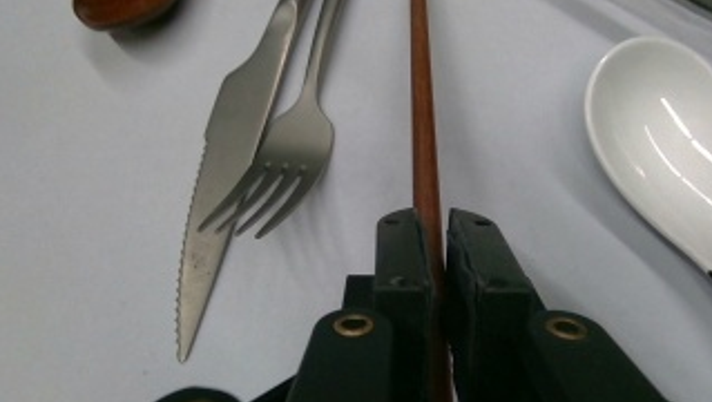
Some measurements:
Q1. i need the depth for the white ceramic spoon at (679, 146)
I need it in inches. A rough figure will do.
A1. The estimated depth of the white ceramic spoon at (679, 146) from the camera is 5 inches.

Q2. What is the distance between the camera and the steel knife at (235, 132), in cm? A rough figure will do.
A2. From the lens, the steel knife at (235, 132) is about 16 centimeters away.

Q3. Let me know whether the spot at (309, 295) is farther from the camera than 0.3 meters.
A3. no

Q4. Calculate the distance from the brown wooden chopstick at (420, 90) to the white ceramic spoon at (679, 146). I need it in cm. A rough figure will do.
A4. The brown wooden chopstick at (420, 90) and the white ceramic spoon at (679, 146) sit about 8 centimeters from each other.

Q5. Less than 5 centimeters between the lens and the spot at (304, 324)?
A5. no

